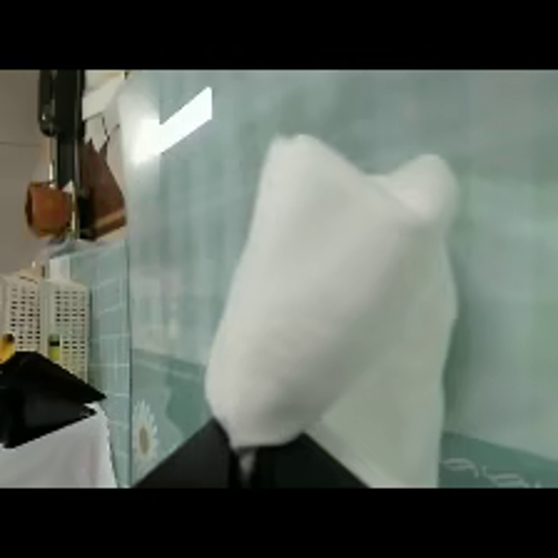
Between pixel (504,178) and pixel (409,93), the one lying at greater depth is pixel (409,93).
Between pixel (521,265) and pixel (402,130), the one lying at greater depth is pixel (402,130).
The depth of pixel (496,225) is 28.9 centimetres.
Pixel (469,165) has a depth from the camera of 29.9 centimetres.
